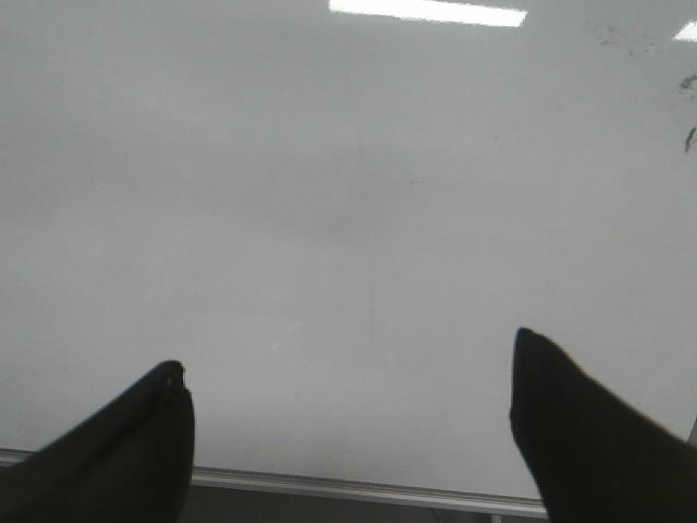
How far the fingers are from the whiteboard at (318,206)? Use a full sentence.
The Euclidean distance from the gripper fingertips to the whiteboard at (318,206) is 22.9 centimeters.
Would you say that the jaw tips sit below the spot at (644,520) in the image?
No.
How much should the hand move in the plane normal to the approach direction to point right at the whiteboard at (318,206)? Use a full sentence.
To line the gripper up with the whiteboard at (318,206) in its own frame, it should move 2.2 centimeters to the left and 2.2 centimeters down.
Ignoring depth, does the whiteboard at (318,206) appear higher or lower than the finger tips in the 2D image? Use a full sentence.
The whiteboard at (318,206) is higher in the 2D image.
